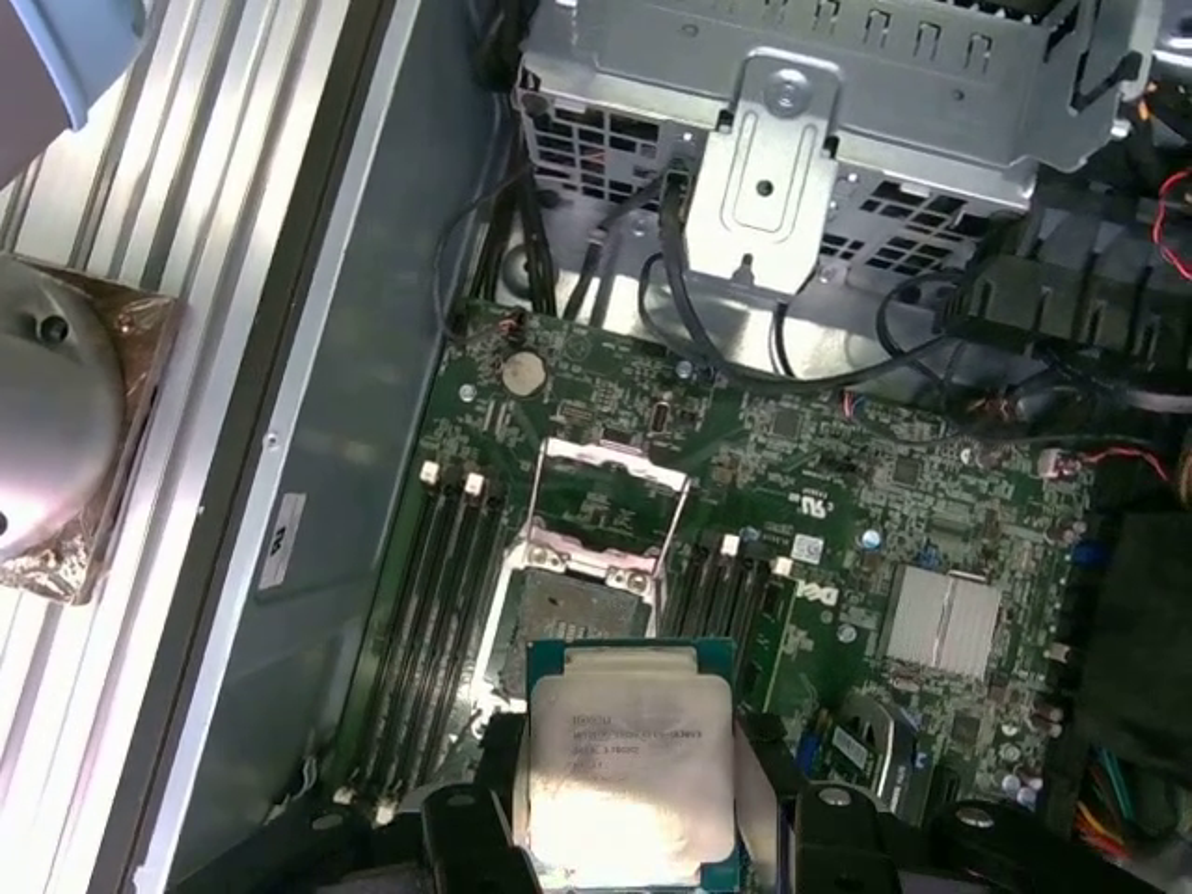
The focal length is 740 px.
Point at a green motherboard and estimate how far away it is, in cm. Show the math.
Location: (883, 568)
Edges: (391, 541), (1038, 704)
Span in pixels = √((1038 − 391)² + (704 − 541)²) = 667 px
Actual span ≈ 30.0 cm
Distance = focal length × actual span ÷ span in pixels = 740 × 30.0 ÷ 667 = 33.3 cm
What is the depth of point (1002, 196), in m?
0.266
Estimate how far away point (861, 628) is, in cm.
33.2
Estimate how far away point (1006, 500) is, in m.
0.335
